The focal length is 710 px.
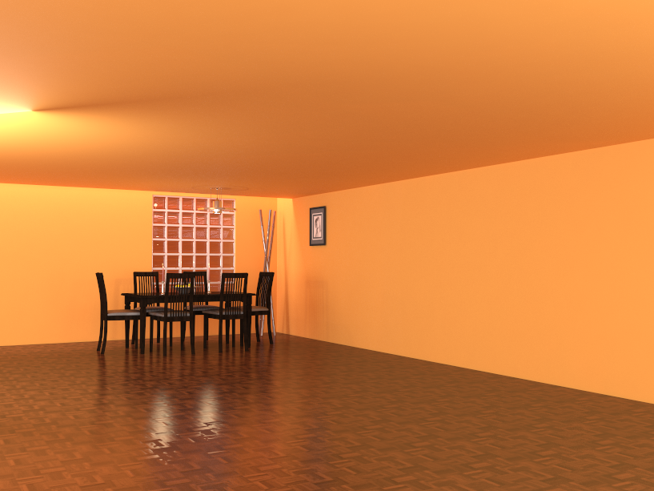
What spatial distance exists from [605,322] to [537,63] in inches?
104

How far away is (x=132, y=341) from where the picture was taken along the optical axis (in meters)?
7.79

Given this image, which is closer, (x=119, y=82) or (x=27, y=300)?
(x=119, y=82)

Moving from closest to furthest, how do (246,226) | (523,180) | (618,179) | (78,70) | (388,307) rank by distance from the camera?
1. (78,70)
2. (618,179)
3. (523,180)
4. (388,307)
5. (246,226)

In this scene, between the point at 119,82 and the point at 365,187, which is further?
the point at 365,187

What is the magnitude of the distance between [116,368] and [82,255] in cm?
246

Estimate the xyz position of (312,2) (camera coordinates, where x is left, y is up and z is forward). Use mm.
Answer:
(45, 760, 2219)

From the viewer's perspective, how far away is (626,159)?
190 inches

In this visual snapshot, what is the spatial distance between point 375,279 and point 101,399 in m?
3.41

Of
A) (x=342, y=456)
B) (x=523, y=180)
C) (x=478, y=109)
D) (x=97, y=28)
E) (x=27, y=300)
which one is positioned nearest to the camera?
(x=97, y=28)

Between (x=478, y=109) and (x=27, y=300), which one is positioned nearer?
(x=478, y=109)

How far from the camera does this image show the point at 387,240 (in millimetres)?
7181

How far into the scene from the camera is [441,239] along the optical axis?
21.2ft

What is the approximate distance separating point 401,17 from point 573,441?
2384 mm

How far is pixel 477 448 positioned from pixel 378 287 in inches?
153

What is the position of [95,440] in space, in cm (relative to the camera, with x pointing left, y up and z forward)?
(117, -99, 357)

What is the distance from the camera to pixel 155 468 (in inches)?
122

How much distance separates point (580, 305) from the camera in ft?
16.8

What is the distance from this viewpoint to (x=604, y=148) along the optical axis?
4972 millimetres

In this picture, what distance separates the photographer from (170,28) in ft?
8.05

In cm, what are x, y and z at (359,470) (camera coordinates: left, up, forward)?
(-14, -98, 309)

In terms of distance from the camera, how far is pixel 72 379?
5444 mm

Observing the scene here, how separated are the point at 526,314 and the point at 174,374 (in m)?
2.83
